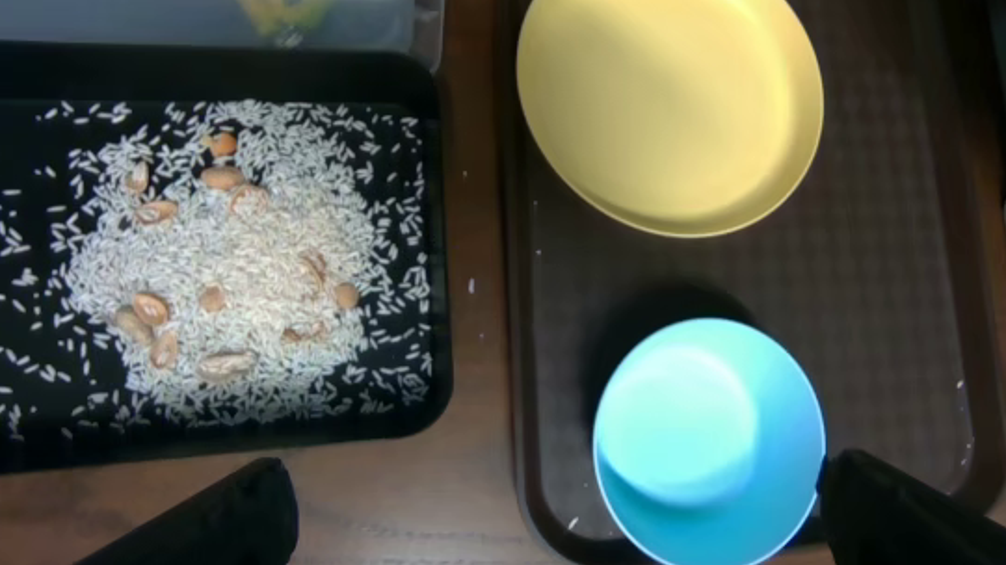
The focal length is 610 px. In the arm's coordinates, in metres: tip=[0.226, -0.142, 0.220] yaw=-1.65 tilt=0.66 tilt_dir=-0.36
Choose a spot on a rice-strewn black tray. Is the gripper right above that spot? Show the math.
Rice-strewn black tray: pixel (17, 78)
Where the gripper would land: (455, 410)
Offset right in the picture ≈ -0.213 m
Offset up in the picture ≈ 0.152 m
Picture right, in the arm's axes = (cos(yaw), sin(yaw)) = (cos(-1.65), sin(-1.65)) = (-0.079, -0.997)
Picture up, in the arm's axes = (-sin(yaw), cos(yaw)) = (0.997, -0.079)
Move = offset right * picture right + offset up * picture up = -0.213 * (-0.079, -0.997) + 0.152 * (0.997, -0.079) = (0.168, 0.200) m
New position = tip + move = (0.226, -0.142) + (0.168, 0.200) = (0.394, 0.058) m
Length of the move = sqrt(0.168^2 + 0.200^2) = 0.261 m
Lined up (within 0.02 m)? 0.261 >= 0.02, so no
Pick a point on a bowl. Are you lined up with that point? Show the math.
Bowl: pixel (707, 422)
Where the gripper would land: (455, 410)
Offset right in the picture ≈ 0.134 m
Offset up in the picture ≈ -0.006 m
Picture right, in the arm's axes = (cos(yaw), sin(yaw)) = (cos(-1.65), sin(-1.65)) = (-0.079, -0.997)
Picture up, in the arm's axes = (-sin(yaw), cos(yaw)) = (0.997, -0.079)
Move = offset right * picture right + offset up * picture up = 0.134 * (-0.079, -0.997) + (-0.006) * (0.997, -0.079) = (-0.017, -0.133) m
New position = tip + move = (0.226, -0.142) + (-0.017, -0.133) = (0.209, -0.275) m
Length of the move = sqrt((-0.017)^2 + (-0.133)^2) = 0.134 m
Lined up (within 0.02 m)? 0.134 >= 0.02, so no
